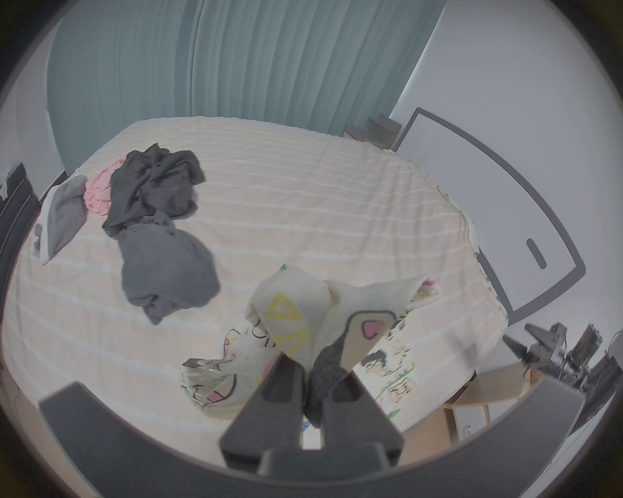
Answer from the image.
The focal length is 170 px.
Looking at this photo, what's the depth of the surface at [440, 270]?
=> 472 mm.
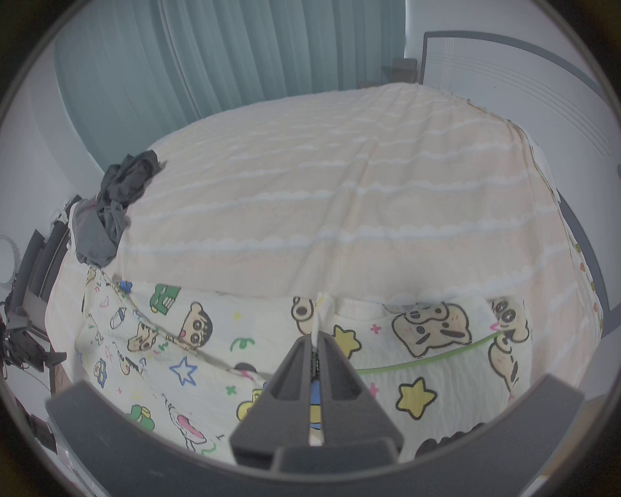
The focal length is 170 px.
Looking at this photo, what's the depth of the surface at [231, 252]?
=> 187 mm.
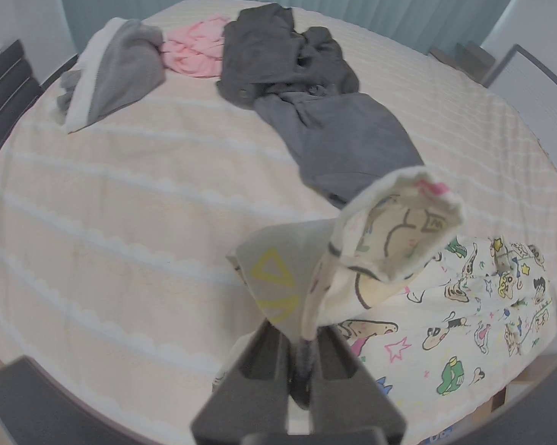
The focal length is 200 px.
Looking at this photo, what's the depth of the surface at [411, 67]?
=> 508 mm.
